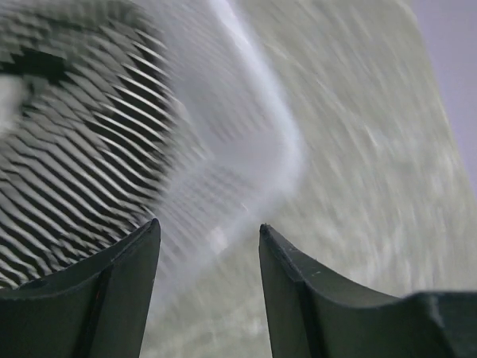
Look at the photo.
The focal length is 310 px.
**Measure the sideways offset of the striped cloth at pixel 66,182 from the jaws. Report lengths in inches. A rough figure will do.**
left by 5 in

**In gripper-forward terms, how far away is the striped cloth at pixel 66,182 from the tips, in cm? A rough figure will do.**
roughly 10 cm

